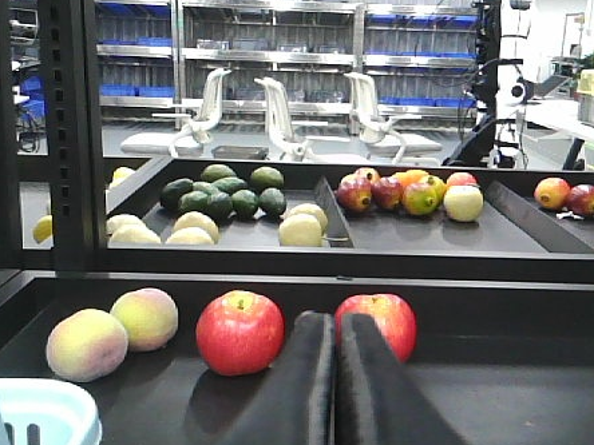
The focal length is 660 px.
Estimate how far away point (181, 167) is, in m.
1.599
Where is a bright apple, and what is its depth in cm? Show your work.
Location: (241, 324)
Opposite edges: (195, 332), (284, 332)
Size in the image = 284 − 195 = 89 px
Actual size ≈ 9.7 cm
Depth = focal length × actual size / size in the image = 660 × 9.7 / 89 = 71.9 cm
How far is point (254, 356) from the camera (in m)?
0.721
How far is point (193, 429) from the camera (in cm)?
64.4
